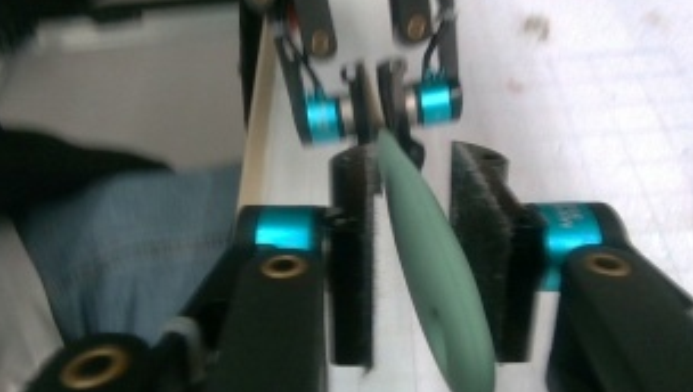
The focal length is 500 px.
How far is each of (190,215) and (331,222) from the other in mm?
276

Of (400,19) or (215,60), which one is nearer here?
(400,19)

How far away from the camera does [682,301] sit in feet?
0.193

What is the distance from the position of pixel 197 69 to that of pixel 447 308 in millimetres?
1325

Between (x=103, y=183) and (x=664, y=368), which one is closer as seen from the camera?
(x=664, y=368)

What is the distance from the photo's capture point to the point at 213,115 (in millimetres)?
1193

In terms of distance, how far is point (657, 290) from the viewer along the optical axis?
0.198 ft

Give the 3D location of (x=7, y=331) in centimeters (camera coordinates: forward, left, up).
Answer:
(29.8, 19.7, -7.9)

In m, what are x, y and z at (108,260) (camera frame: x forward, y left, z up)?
(0.326, 0.153, -0.041)

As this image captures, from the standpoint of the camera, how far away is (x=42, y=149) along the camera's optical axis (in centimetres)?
34.3

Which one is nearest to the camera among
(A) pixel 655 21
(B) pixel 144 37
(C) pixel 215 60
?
(A) pixel 655 21

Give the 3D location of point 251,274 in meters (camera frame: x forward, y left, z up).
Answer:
(0.065, 0.012, -0.010)

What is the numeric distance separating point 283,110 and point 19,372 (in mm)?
206

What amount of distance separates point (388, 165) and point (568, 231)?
35mm

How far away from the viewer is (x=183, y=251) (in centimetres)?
32.7

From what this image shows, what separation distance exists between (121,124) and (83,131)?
99 millimetres

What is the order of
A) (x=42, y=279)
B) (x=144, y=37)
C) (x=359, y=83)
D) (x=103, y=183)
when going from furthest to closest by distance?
(x=144, y=37)
(x=103, y=183)
(x=42, y=279)
(x=359, y=83)

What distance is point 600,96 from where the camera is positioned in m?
0.271

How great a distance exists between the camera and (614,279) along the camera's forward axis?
2.49 inches

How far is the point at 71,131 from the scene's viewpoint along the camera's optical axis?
4.044 feet

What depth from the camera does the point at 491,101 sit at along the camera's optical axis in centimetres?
28.0

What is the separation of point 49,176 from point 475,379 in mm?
344
